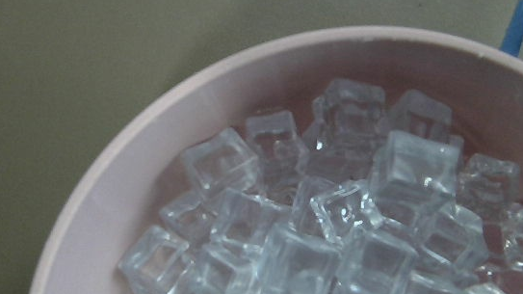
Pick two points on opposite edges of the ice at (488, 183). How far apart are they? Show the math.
Physical size ≈ 2.4 cm
Opposite edges: (481, 216), (495, 158)
Apparent size = √((495 - 481)² + (216 - 158)²) = 60 px
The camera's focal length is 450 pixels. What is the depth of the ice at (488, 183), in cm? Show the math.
Distance = focal length × physical size / apparent size = 450 × 2.4 / 60 = 18.0 cm
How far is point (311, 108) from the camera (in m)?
0.175
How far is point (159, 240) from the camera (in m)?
0.179
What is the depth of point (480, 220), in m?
0.175
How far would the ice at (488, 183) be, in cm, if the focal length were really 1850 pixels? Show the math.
Distance = focal length × physical size / apparent size = 1850 × 2.4 / 60 = 74.0 cm
